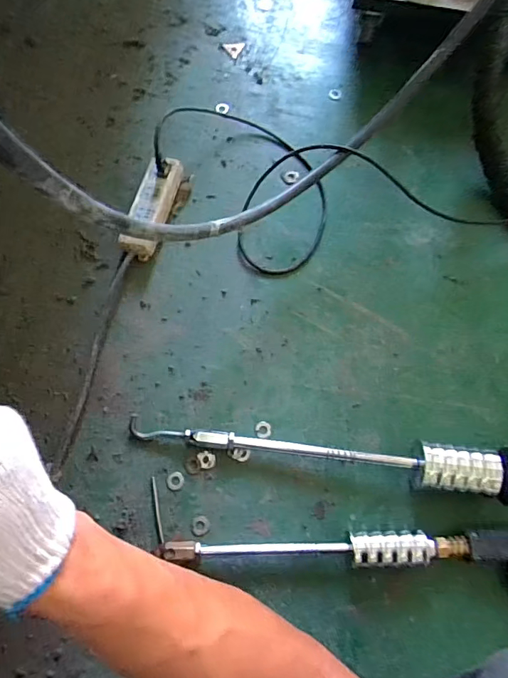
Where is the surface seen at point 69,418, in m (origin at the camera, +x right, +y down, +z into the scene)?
(-0.267, 0.115, 0.664)

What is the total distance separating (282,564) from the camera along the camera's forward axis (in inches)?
24.20

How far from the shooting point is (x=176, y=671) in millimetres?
273

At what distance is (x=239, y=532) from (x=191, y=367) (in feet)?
0.810

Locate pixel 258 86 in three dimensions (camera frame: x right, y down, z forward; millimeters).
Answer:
(9, -479, 874)

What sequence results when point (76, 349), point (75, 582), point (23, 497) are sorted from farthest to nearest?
point (76, 349) > point (75, 582) > point (23, 497)

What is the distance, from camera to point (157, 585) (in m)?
0.277

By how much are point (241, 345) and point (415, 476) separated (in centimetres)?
31.2

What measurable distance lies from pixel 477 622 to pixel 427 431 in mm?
246

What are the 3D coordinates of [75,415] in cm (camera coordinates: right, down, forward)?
(-25.8, 11.0, 66.3)

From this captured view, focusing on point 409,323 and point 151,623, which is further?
point 409,323

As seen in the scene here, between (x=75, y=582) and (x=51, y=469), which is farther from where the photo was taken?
(x=51, y=469)

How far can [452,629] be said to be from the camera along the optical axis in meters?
0.577

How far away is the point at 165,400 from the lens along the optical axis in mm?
684

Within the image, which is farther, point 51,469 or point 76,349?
point 76,349

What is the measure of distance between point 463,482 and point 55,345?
61.5 centimetres

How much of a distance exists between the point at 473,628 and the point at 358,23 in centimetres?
101.5

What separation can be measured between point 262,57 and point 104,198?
415 millimetres

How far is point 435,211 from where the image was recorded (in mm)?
750

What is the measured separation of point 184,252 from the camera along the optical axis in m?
0.761

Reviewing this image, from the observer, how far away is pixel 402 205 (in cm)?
78.5

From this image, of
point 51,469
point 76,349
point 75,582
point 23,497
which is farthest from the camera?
point 76,349

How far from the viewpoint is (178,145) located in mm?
829
